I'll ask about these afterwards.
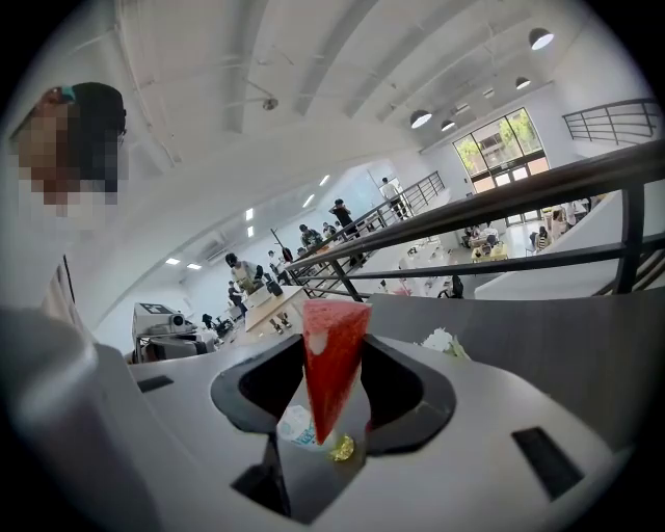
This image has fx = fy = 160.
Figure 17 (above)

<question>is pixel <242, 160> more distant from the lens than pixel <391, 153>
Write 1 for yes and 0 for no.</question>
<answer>0</answer>
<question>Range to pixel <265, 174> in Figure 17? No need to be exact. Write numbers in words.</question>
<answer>Two hundred thirty-seven centimetres.</answer>
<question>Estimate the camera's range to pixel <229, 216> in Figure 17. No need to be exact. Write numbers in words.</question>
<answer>Two hundred nine centimetres.</answer>
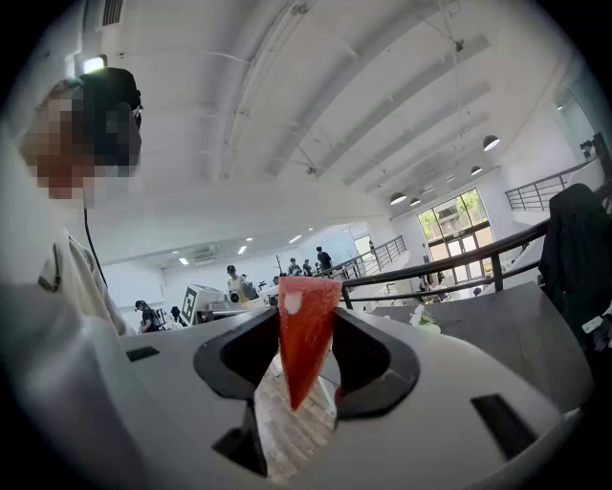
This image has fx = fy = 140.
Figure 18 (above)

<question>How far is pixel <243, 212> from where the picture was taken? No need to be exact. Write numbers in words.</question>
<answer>Two hundred sixty-eight centimetres.</answer>
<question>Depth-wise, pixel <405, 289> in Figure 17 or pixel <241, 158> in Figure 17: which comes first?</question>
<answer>Pixel <241, 158> in Figure 17.</answer>
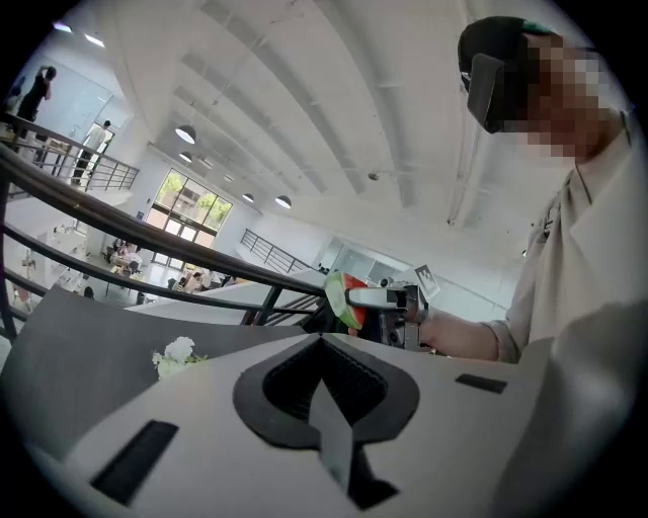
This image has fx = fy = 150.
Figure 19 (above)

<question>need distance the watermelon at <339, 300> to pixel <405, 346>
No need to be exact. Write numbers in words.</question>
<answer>Twelve centimetres.</answer>
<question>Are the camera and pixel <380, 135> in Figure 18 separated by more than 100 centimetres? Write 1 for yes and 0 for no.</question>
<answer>1</answer>
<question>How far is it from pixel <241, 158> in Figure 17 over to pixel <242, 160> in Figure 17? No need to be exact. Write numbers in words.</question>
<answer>Five centimetres.</answer>
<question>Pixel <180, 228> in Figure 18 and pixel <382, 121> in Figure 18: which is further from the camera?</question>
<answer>Pixel <382, 121> in Figure 18.</answer>
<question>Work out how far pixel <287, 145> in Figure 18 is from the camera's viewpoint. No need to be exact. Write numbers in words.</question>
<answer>Two hundred fifty-five centimetres.</answer>
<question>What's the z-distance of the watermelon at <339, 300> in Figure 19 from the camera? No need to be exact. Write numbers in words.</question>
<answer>Twenty-one centimetres.</answer>
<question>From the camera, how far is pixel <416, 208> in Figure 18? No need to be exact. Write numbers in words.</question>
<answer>Five hundred eighty centimetres.</answer>
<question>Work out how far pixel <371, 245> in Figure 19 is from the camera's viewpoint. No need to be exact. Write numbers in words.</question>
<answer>Three hundred eighty-six centimetres.</answer>
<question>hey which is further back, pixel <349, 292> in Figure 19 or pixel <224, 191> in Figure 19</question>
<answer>Pixel <224, 191> in Figure 19.</answer>
